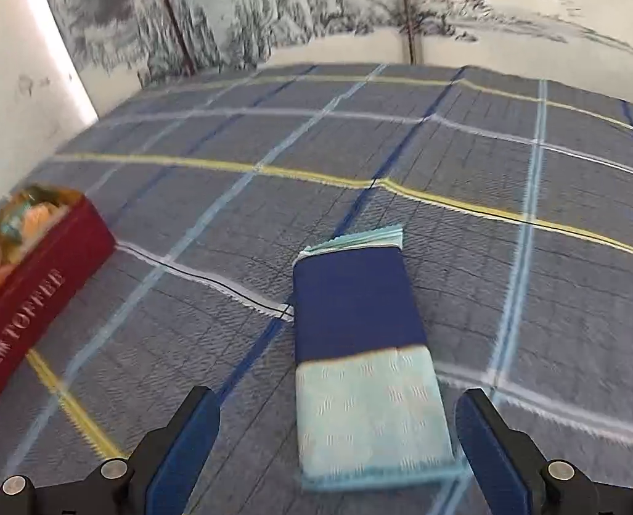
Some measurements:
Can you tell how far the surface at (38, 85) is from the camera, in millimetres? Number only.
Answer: 864
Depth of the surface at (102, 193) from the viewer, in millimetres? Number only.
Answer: 370
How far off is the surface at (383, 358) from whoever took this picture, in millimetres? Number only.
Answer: 146
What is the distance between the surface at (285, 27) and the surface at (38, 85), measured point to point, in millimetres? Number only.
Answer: 858
